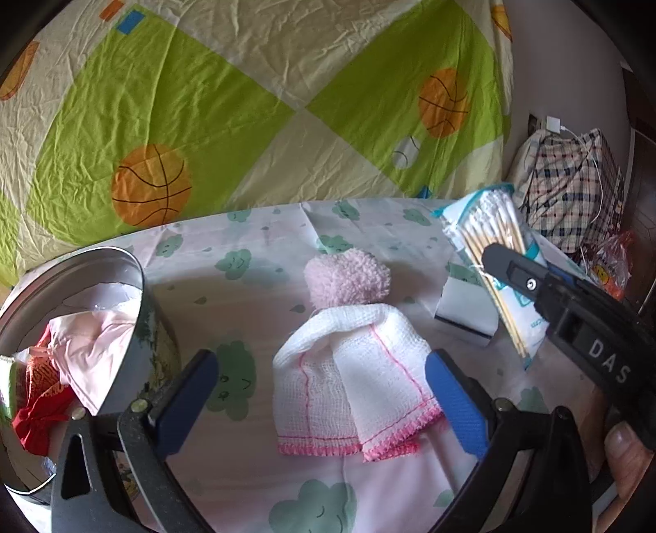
By my estimate, the tin located at (x=139, y=329) is 0.116 meters from the camera.
Comparing how far the folded white towel located at (x=352, y=369) and the cloud-pattern cloth located at (x=254, y=229) are from the camera, the farther is the cloud-pattern cloth.
The point at (x=481, y=203) lies at roughly 0.119 meters from the camera.
The camera sees the point at (x=331, y=128) at a depth of 0.362 meters.
